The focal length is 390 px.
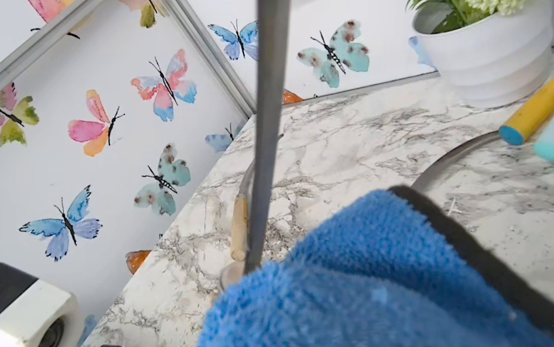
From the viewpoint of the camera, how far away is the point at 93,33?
710 millimetres

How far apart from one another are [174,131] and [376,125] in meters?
0.43

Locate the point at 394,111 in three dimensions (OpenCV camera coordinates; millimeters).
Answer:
(164, -83, 605)

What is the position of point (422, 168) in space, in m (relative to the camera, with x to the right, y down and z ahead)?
(0.167, -0.005, 0.496)

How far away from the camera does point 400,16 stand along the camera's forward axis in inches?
24.41

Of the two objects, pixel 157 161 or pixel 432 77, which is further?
pixel 157 161

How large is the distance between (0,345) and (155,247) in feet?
2.03

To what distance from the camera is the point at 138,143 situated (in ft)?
2.54

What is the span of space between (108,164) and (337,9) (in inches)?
19.29

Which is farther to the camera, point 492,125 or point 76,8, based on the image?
point 76,8

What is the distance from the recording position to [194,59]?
2.813 ft

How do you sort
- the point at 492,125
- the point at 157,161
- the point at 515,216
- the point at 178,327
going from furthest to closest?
1. the point at 157,161
2. the point at 178,327
3. the point at 492,125
4. the point at 515,216

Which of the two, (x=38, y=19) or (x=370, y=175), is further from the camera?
(x=38, y=19)

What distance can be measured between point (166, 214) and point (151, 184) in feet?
0.22

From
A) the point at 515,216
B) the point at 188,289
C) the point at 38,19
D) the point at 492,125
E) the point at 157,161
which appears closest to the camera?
the point at 515,216

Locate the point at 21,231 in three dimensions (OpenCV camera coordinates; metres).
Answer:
(-0.448, 0.095, 0.628)

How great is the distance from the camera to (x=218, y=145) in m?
0.90

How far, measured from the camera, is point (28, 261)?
63.4 centimetres

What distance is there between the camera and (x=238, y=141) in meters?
0.84

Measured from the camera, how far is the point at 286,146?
71.4 centimetres

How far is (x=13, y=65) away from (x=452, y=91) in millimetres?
660

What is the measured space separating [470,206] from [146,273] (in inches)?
20.29

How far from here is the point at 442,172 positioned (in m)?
0.47
